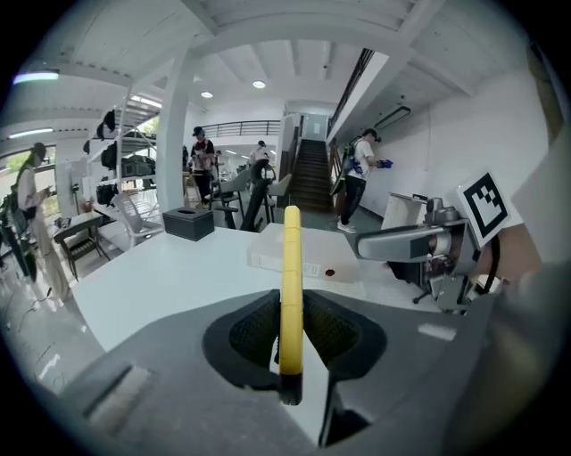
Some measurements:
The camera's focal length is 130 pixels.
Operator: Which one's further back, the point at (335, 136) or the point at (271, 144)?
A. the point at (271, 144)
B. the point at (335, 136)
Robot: A
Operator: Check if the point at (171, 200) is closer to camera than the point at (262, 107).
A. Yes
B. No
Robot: A
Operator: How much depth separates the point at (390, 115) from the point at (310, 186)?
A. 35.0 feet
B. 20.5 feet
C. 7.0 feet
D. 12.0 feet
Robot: C
